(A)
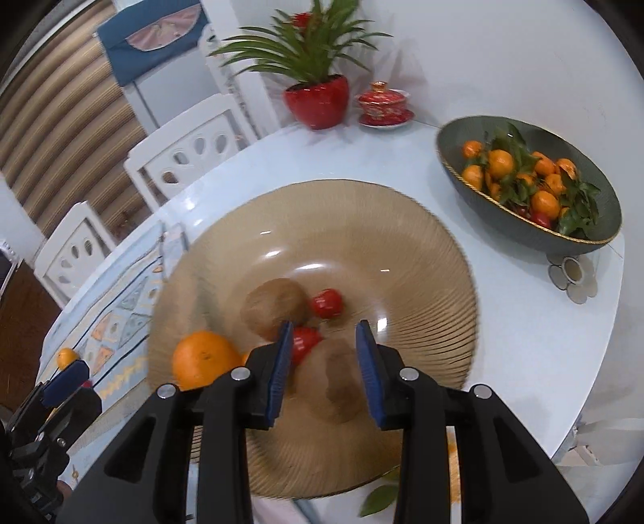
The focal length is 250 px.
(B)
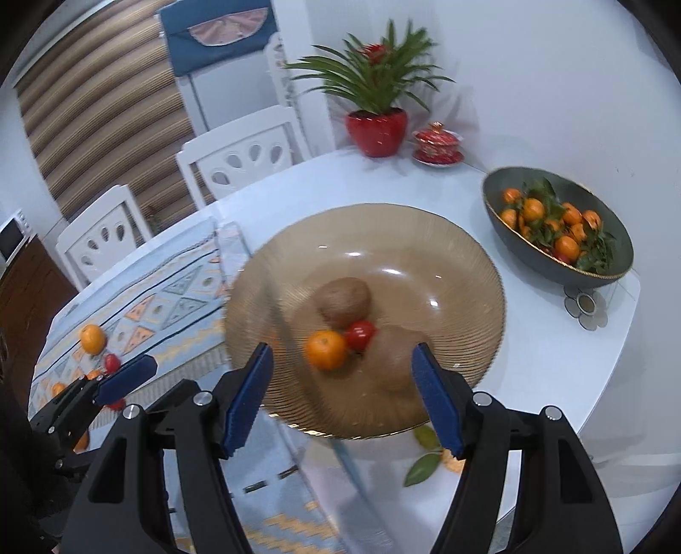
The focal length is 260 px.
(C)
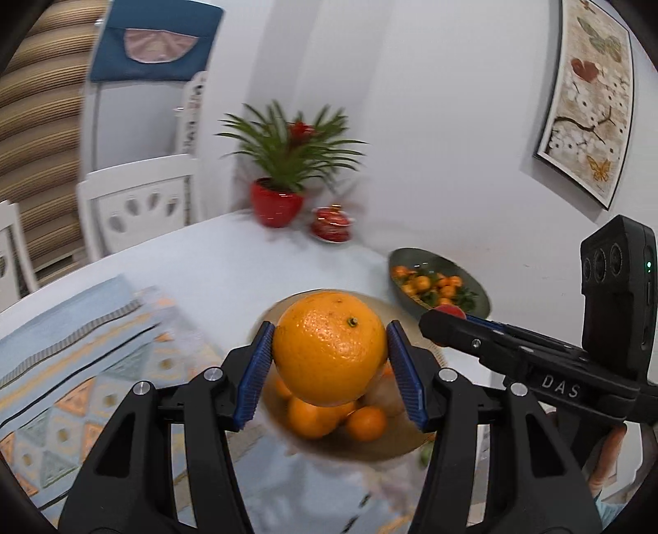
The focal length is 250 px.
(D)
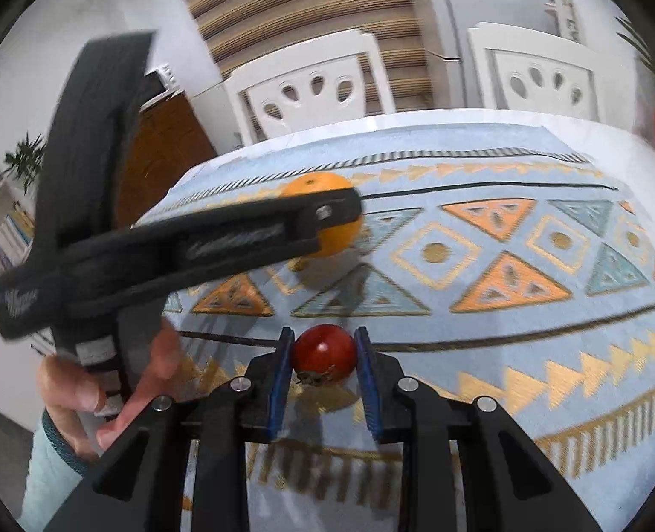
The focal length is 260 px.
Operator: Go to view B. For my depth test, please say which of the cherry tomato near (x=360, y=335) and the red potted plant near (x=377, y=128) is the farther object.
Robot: red potted plant
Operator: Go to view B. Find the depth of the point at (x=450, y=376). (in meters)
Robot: 0.087
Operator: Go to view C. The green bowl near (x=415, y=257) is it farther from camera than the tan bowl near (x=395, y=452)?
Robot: Yes
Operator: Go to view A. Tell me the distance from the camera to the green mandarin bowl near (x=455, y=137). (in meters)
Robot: 0.274
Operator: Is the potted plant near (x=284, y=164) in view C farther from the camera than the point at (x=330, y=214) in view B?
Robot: Yes
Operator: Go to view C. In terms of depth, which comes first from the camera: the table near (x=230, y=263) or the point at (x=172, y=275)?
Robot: point at (x=172, y=275)
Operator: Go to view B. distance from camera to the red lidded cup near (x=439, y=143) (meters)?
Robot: 0.464
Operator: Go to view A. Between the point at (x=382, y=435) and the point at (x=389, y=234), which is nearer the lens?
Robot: point at (x=382, y=435)
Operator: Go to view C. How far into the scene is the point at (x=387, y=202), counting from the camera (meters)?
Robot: 0.665
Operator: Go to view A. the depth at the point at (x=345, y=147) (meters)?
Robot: 0.437
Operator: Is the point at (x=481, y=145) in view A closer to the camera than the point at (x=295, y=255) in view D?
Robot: No
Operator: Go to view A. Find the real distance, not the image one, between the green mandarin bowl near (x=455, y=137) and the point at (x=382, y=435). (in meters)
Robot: 0.351
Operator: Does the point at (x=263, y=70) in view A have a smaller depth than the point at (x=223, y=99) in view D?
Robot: Yes
